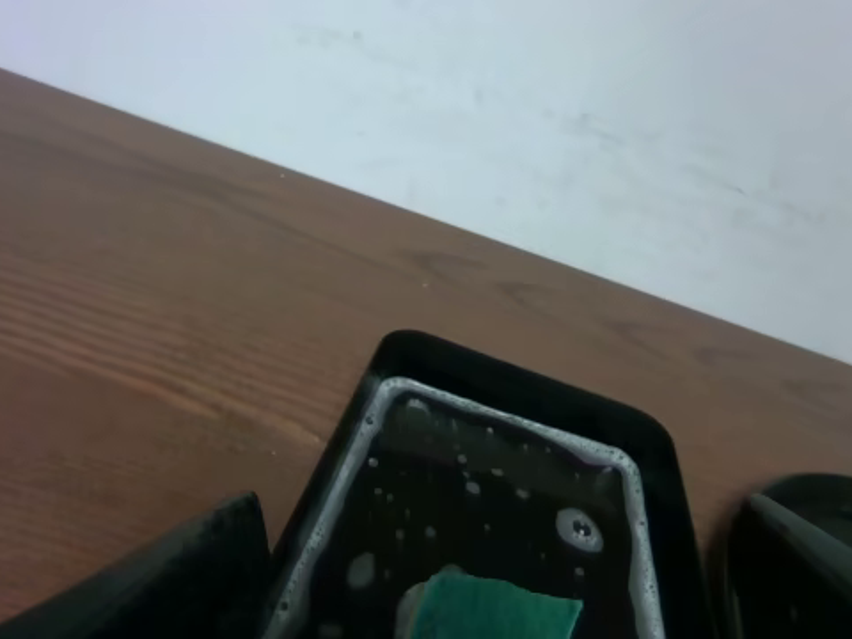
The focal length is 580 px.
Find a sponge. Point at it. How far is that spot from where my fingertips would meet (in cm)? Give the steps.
Where the fingertips would meet: at (493, 525), depth ≈ 9.5 cm
Sponge: at (473, 606), depth ≈ 22.6 cm
Forward = object depth − fingertip depth = 22.6 − 9.5 = 13.1 cm
Right of the fingertips ≈ -0.9 cm
Down from the fingertips ≈ 7.8 cm
Total distance = √(forward² + right² + down²) = √(13.1² + (-0.9)² + 7.8²) = 15.3 cm
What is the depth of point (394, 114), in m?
0.53
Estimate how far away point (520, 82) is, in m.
0.51
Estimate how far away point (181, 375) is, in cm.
30.9
